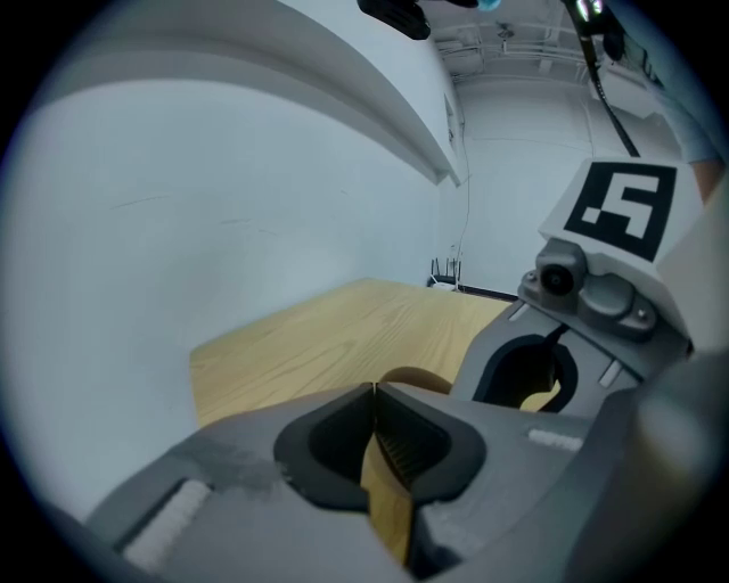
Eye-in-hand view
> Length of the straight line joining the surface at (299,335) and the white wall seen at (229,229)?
10.5 in
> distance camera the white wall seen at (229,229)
11.4 in
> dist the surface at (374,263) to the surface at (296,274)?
14.7 in
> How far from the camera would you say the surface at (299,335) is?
12.4 in
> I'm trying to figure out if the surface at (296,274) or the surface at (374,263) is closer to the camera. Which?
the surface at (296,274)
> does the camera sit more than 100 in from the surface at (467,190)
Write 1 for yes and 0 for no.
0
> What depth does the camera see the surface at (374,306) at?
16.7 in
